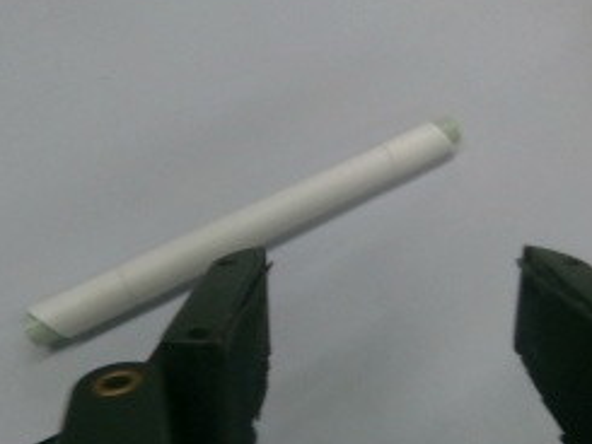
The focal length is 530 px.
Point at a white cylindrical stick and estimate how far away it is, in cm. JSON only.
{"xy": [242, 230], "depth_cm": 16.1}
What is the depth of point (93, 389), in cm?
6.6
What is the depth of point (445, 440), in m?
0.145
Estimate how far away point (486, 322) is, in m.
0.161
